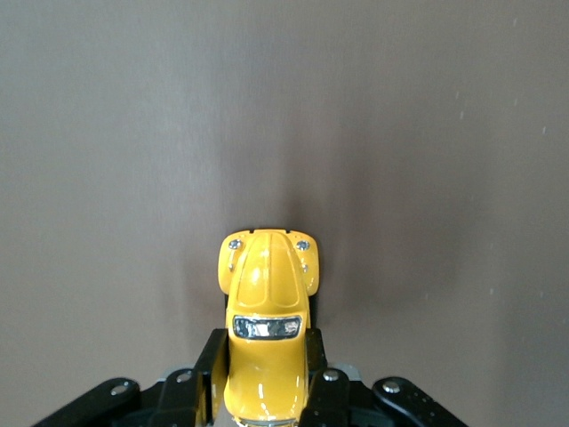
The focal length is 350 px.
distance from camera to the yellow beetle car at pixel (267,311)	13.6 centimeters
camera-to-spot at pixel (34,63) distance	15.5 centimeters
camera depth of the spot at pixel (445,197)	17.3 centimeters
